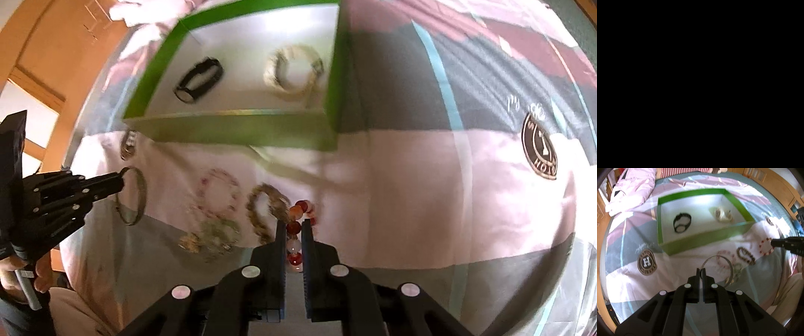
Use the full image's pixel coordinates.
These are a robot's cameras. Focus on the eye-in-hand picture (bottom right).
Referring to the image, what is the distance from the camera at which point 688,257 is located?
0.698 feet

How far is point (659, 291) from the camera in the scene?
17.2 centimetres

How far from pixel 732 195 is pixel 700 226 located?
18.5 centimetres

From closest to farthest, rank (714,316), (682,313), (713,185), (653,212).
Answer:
1. (682,313)
2. (714,316)
3. (653,212)
4. (713,185)

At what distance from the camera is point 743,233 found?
0.252m

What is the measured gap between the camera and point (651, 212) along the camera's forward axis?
0.915 ft

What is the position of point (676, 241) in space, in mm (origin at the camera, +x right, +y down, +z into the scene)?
(-48, -18, 155)

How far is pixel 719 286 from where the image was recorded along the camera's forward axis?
7.6cm

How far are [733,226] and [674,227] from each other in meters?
0.169

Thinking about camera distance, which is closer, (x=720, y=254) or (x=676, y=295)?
(x=676, y=295)

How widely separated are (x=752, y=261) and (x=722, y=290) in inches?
8.22

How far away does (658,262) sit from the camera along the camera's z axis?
0.658 ft

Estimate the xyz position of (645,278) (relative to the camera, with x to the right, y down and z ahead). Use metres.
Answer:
(-0.159, 0.083, 0.181)

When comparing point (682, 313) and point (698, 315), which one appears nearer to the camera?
point (682, 313)

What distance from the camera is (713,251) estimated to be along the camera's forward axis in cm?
22.3

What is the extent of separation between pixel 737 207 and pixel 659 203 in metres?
0.282

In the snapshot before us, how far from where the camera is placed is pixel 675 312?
0.142 ft

